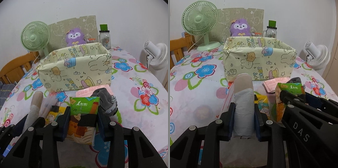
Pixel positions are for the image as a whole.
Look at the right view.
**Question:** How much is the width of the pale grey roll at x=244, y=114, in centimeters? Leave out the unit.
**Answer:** 2.3

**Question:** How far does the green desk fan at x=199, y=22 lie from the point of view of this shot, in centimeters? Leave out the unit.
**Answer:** 33.4

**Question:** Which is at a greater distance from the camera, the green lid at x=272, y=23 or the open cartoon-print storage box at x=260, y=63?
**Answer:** green lid

